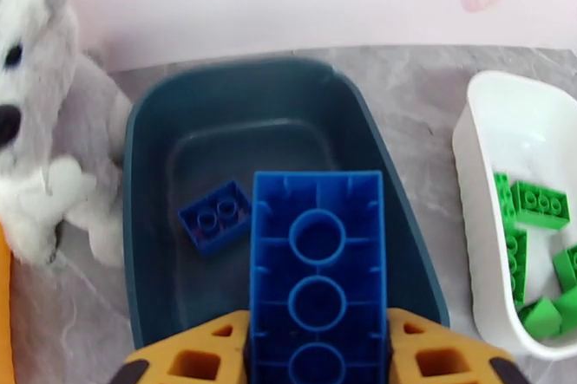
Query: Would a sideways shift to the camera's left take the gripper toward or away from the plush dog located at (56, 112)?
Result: toward
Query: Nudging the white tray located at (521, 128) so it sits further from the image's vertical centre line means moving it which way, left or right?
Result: right
